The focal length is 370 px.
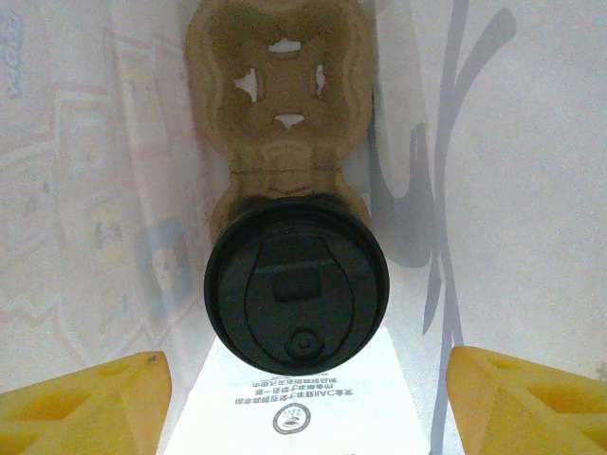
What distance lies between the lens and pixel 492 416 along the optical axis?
0.239 ft

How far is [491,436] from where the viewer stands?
0.073 m

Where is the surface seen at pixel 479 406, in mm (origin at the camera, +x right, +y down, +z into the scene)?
(37, 38, 78)

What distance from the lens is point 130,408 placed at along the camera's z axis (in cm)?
7.5

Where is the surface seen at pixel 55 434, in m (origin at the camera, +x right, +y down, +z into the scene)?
(-0.039, 0.032, 0.057)

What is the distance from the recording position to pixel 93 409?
0.064m

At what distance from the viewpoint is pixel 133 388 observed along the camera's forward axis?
76 millimetres

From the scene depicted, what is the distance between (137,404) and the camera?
0.078 m

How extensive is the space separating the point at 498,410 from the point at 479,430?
0.038 ft

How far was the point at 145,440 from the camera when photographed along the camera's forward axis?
82 millimetres

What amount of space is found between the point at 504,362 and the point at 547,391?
1.1 cm

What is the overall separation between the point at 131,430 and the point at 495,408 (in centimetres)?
7.3

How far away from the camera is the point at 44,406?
0.070m

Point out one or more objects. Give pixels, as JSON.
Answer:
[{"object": "moulded pulp carrier", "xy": [280, 57]}, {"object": "coffee cup", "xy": [296, 285]}, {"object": "printed white slip", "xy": [295, 417]}]
